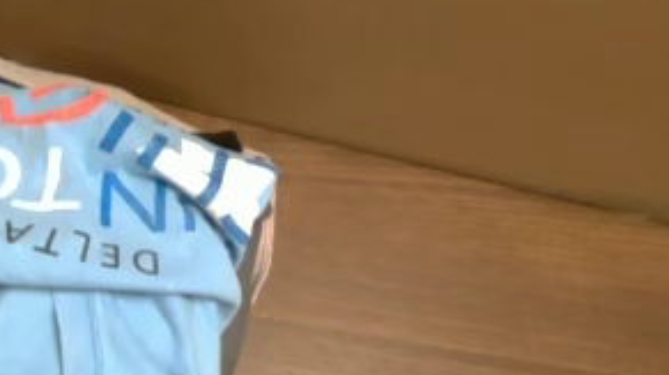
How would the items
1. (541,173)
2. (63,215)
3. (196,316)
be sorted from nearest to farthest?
(63,215) < (196,316) < (541,173)

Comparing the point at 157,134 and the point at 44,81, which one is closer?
the point at 157,134

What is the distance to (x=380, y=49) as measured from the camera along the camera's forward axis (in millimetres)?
543

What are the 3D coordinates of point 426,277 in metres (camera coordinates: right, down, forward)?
(0.076, 0.075, 0.631)

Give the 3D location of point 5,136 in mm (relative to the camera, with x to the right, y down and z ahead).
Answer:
(-159, -24, 354)

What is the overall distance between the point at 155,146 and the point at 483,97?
0.994 ft

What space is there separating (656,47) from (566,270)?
0.233 m

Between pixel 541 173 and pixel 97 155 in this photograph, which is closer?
pixel 97 155

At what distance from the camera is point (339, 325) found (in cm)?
58.5

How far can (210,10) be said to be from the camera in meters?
0.512

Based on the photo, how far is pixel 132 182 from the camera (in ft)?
1.200

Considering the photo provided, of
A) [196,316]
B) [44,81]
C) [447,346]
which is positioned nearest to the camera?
[196,316]

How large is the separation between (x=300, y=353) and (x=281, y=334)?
0.064 ft

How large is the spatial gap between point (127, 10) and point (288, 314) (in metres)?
0.253

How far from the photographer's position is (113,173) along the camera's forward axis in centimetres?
36.3

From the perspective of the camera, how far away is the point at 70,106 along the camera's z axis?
372 mm

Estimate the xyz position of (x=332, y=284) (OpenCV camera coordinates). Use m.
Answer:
(-0.003, 0.076, 0.599)

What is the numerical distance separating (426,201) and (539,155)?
0.107 metres

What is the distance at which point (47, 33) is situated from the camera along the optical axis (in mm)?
543

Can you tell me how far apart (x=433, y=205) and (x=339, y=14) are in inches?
8.70

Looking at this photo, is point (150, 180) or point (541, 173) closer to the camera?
point (150, 180)

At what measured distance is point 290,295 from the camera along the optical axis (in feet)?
1.911

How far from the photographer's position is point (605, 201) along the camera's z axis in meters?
0.730
